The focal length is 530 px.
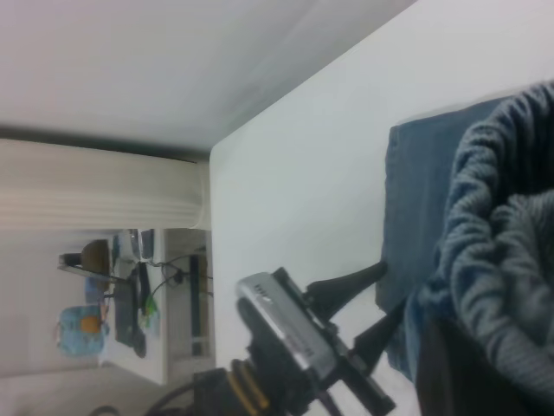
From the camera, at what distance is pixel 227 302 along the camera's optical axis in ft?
3.09

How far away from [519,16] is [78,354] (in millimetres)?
2944

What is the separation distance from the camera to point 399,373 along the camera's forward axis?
53.7 centimetres

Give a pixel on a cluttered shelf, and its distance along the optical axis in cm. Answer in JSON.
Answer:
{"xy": [122, 295], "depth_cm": 235.7}

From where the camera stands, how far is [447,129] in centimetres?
46.5

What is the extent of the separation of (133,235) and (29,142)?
3.475 ft

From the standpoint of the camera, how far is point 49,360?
124.88 inches

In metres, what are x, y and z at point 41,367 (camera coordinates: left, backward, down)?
(1.366, -3.155, 0.915)

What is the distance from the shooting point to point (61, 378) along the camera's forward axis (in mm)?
3243

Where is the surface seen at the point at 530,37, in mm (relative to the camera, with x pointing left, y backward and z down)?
(-199, -410, -135)

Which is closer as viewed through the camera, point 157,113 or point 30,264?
point 157,113

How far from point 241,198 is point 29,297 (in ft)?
8.62

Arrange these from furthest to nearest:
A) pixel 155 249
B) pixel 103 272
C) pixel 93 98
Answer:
1. pixel 103 272
2. pixel 155 249
3. pixel 93 98

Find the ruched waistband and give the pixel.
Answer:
(502,217)

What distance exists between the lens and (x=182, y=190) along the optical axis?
1124mm

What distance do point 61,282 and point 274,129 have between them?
273.6 centimetres

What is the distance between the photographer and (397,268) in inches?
20.53

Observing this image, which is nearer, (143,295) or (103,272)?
(143,295)

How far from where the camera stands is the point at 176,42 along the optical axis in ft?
2.27
